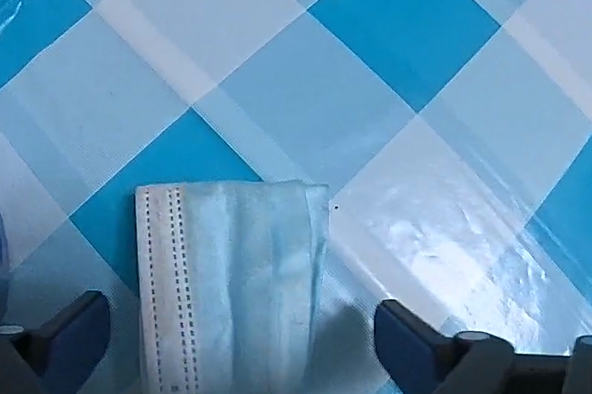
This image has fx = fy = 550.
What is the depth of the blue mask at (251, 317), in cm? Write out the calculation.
True size ≈ 4.6 cm
Edge pixels: (142, 319), (313, 317)
Size in pixels = √((313 − 142)² + (319 − 317)²) = 171 px
Depth = focal length × true size ÷ size in pixels = 550 × 4.6 ÷ 171 = 14.8 cm
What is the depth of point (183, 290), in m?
0.15
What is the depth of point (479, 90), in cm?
19.2
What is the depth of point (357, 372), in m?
0.17
